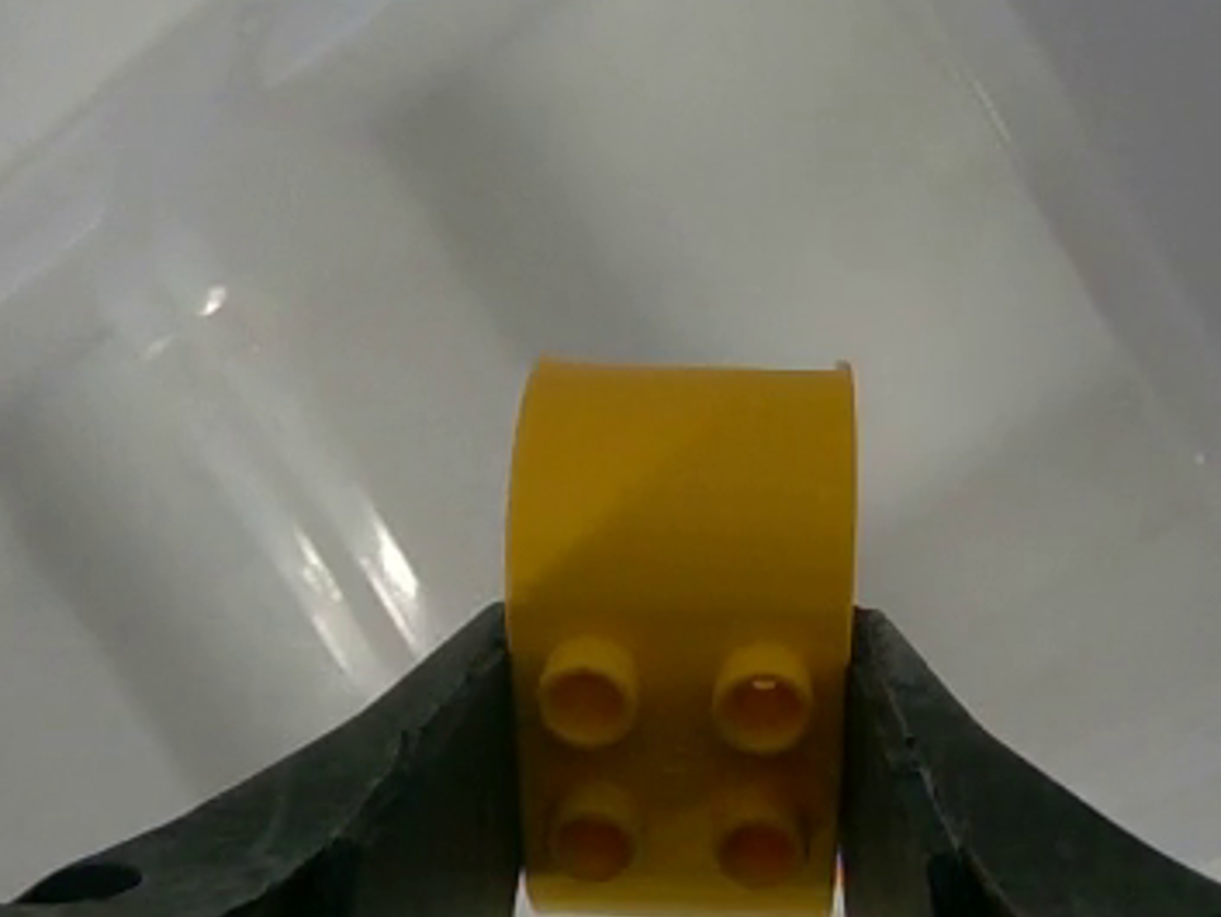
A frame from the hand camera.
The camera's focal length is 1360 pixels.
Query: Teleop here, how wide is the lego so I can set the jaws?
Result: My estimate is 32mm.
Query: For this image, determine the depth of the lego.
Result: Looks like 129mm.
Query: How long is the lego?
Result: Best guess, 56mm.
